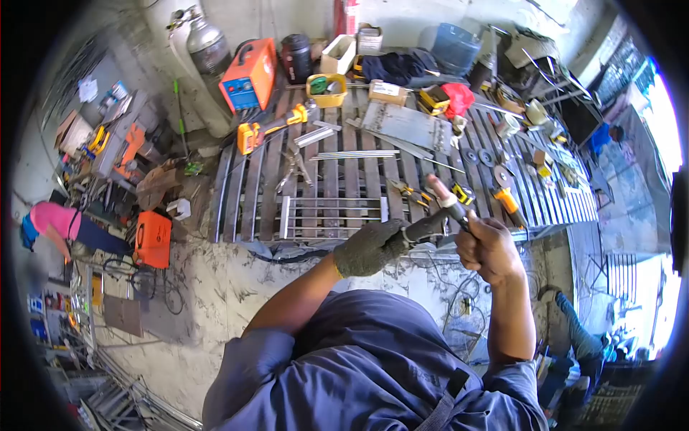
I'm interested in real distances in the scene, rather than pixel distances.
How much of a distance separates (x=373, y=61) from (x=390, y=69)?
94 millimetres

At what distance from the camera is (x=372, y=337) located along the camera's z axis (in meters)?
0.338

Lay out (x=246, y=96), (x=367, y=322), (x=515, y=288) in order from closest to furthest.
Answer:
(x=515, y=288)
(x=367, y=322)
(x=246, y=96)

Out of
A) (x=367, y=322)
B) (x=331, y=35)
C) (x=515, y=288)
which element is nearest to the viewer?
(x=515, y=288)

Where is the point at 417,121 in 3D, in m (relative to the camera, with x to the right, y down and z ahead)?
(0.299, -0.436, 0.873)

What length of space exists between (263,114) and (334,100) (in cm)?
32.0

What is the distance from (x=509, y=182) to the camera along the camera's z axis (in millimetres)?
750

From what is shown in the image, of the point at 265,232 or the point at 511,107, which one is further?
the point at 511,107

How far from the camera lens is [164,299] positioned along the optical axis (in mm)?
1403

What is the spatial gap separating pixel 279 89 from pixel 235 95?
24.5 centimetres

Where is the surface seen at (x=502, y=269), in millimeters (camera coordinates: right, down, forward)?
(226, 72, 264)

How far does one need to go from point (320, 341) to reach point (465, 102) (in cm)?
118.9

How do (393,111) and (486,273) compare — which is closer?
(486,273)

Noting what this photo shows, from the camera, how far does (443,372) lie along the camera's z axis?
0.819 ft

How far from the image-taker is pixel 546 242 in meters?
1.562

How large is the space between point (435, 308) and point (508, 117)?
4.548 ft

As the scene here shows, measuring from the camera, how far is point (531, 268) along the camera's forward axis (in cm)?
159.8

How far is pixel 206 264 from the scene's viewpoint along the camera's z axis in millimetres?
1520

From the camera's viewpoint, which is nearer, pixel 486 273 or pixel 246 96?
pixel 486 273

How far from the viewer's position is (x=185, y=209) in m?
1.441

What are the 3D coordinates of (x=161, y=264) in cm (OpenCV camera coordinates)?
(-169.3, 39.7, 140.8)

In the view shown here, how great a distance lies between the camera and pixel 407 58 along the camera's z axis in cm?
86.5

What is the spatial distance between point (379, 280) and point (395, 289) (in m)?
0.146
